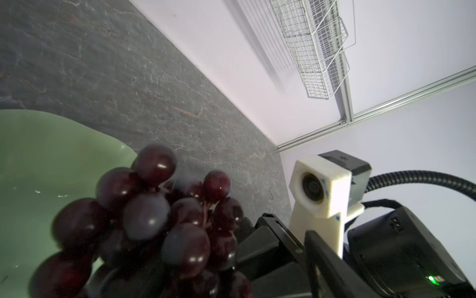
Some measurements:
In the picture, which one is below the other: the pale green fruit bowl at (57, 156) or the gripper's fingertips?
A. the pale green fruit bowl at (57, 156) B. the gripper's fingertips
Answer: B
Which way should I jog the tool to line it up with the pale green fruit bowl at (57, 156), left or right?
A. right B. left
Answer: B
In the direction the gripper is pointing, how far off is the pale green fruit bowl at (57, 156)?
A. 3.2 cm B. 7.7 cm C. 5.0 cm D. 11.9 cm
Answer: B
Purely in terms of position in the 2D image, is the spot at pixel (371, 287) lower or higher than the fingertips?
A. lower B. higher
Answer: A
